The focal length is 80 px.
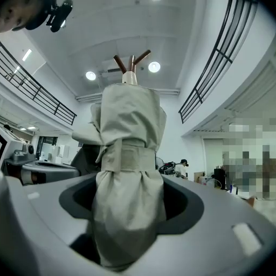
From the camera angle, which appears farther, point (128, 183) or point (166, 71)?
point (166, 71)

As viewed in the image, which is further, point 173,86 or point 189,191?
point 173,86

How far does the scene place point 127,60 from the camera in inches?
105.47

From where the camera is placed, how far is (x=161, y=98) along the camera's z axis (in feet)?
13.221

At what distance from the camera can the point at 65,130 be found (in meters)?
3.319

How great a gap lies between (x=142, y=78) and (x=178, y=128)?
3.141 m

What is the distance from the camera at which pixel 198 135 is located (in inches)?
131.92

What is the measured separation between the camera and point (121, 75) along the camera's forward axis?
332.5 cm

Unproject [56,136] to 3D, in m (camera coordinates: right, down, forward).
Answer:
(-4.991, -0.084, 3.660)

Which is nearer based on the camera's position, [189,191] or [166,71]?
[189,191]

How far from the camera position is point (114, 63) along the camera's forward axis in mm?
2761

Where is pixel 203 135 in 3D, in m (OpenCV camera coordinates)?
(3.104, -0.096, 3.348)

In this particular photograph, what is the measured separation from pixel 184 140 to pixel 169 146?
2.398 ft

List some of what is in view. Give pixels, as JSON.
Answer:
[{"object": "folded umbrella", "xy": [129, 157]}]

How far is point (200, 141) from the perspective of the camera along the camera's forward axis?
3299 millimetres

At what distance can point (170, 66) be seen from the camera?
291.9cm

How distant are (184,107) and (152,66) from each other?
226.0 centimetres

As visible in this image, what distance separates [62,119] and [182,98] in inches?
236.72
